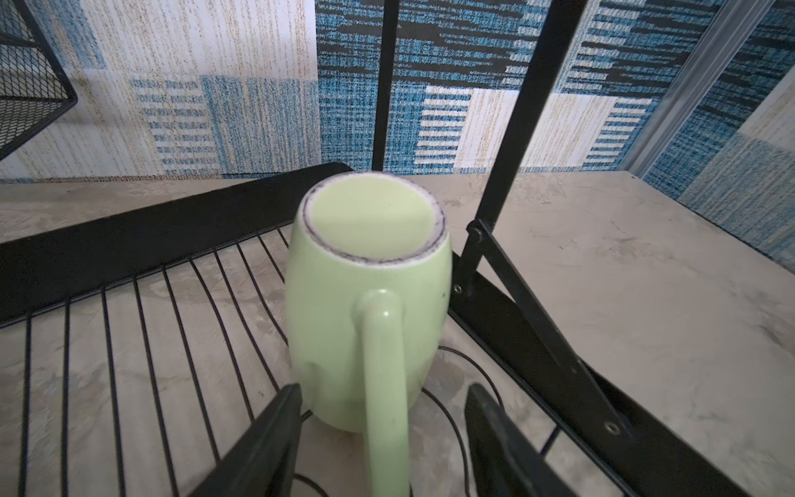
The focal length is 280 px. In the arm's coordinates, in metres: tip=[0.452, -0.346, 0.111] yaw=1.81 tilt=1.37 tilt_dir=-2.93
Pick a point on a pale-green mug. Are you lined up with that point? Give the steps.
Pale-green mug: pixel (369, 301)
Where the gripper would land if it went straight down: (384, 398)
Offset right in the image: about -0.009 m
Offset up in the image: about 0.014 m
Image right, in the arm's axes = (cos(yaw), sin(yaw)) = (cos(1.81), sin(1.81)) = (-0.237, 0.972)
Image up, in the arm's axes = (-sin(yaw), cos(yaw)) = (-0.972, -0.237)
Move = offset right * image right + offset up * image up = -0.009 * (-0.237, 0.972) + 0.014 * (-0.972, -0.237) = (-0.011, -0.012) m
Goal = tip + move = (0.452, -0.346) + (-0.011, -0.012) = (0.441, -0.358) m
Length of the move = sqrt((-0.011)^2 + (-0.012)^2) = 0.016 m
Lined up (within 0.02 m)? 0.016 < 0.02, so yes
